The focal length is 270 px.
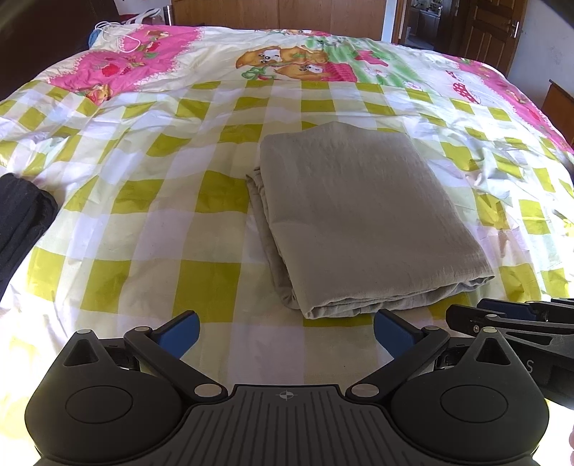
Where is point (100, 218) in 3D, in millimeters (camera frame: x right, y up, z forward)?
(-222, 35, 260)

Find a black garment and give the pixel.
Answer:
(21,222)

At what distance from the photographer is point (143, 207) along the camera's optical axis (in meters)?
0.270

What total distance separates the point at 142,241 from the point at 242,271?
11.4 cm

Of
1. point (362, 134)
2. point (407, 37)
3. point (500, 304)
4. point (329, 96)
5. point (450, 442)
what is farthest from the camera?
point (407, 37)

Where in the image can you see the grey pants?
(358, 222)

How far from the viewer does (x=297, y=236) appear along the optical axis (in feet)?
0.696

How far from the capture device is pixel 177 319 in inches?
4.80

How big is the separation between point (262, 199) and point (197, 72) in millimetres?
556

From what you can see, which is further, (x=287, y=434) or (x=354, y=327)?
(x=354, y=327)

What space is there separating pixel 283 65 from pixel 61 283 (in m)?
0.658

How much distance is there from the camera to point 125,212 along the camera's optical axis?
0.870 feet

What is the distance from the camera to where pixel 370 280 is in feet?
0.607

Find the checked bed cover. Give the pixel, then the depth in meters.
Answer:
(143, 222), 0.258 meters

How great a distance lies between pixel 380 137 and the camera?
29.9cm

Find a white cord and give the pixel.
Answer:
[130,47]

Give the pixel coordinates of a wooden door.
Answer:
(494, 32)

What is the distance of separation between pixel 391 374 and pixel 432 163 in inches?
13.40

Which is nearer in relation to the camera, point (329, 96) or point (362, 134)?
point (362, 134)

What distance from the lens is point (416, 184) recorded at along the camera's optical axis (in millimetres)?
263

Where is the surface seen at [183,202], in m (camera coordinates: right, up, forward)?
(-0.113, 0.050, 0.274)

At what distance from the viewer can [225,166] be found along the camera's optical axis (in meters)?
0.304
